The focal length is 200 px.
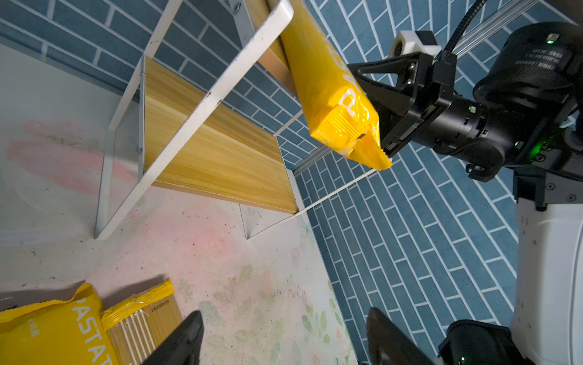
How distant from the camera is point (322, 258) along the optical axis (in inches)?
32.71

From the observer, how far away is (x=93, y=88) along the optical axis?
391mm

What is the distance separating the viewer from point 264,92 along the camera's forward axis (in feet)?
1.849

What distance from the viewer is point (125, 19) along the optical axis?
36.0 cm

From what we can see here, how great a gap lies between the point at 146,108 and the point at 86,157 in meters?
0.173

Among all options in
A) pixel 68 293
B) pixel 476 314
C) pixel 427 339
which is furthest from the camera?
pixel 427 339

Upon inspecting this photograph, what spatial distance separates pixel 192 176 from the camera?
0.876ft

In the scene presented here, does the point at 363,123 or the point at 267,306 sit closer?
the point at 363,123

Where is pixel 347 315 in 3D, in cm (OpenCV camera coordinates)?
(23.2, 39.3, 74.4)

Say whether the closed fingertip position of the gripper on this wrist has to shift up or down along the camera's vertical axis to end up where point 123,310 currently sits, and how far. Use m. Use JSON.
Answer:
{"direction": "down", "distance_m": 0.082}

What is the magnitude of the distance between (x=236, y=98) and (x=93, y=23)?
285 millimetres

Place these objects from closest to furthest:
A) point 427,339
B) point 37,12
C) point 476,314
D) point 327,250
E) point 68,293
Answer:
point 68,293
point 37,12
point 476,314
point 427,339
point 327,250

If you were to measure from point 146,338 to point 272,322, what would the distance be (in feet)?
0.874

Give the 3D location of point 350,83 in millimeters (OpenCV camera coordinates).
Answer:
(41, -67, 126)

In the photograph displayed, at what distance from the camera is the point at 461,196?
58.4 centimetres

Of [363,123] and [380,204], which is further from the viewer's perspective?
[380,204]

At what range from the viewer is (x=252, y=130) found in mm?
440

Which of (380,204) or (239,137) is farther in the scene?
(380,204)

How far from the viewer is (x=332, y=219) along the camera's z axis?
2.702 feet

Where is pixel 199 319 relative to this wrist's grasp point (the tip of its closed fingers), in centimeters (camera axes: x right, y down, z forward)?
(-3.5, -0.3, -0.7)

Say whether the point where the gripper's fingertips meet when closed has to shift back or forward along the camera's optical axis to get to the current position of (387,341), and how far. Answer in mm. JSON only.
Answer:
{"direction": "back", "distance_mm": 22}

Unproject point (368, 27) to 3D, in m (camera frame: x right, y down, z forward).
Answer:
(0.204, -0.388, 0.494)

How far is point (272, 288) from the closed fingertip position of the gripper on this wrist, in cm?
44.6

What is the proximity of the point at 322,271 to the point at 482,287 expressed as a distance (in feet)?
1.412

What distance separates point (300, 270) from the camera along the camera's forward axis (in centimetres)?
62.9

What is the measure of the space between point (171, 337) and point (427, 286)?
738mm

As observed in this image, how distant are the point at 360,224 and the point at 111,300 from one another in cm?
70.5
